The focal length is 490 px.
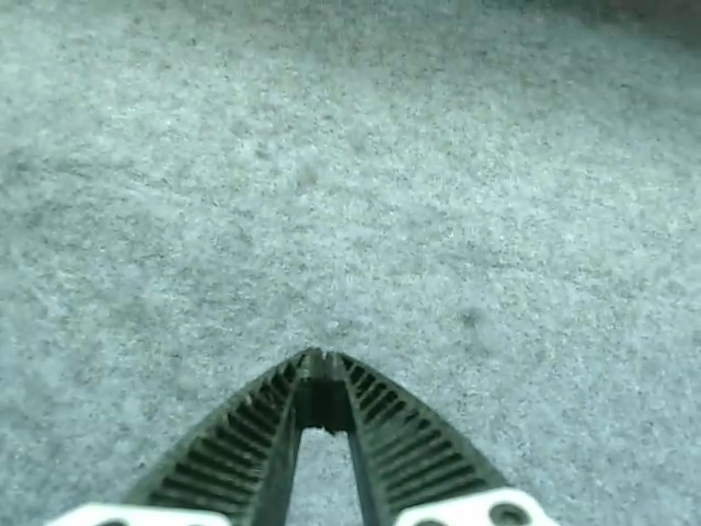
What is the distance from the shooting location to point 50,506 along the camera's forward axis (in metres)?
0.14

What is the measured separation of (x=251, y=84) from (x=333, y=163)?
5.4cm

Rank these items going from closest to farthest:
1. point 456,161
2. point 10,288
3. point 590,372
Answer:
point 10,288
point 590,372
point 456,161

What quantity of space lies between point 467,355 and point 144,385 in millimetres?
115

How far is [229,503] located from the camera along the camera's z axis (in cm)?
8.1

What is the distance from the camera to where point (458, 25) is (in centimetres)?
27.6

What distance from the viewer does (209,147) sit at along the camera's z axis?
0.677 feet

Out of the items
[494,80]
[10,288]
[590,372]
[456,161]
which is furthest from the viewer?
[494,80]

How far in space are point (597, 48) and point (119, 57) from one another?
261 mm

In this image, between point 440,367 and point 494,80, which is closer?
point 440,367

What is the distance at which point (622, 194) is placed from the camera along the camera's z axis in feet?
0.81

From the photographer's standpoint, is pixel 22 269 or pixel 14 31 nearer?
pixel 22 269

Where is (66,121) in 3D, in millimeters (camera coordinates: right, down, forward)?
(-118, -57, 197)

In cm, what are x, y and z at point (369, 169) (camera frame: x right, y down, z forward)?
(0.3, -4.3, 22.0)

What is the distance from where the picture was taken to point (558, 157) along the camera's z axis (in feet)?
0.82

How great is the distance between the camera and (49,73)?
0.671ft

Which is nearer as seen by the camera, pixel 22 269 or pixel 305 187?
pixel 22 269

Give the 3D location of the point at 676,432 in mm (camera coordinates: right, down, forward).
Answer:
(123, 66, 194)

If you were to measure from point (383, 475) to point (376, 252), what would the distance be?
121 mm

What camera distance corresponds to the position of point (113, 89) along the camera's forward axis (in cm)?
20.8

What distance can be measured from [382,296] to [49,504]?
12.4 centimetres

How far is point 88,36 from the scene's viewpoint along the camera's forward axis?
217mm

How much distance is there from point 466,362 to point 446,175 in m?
0.09
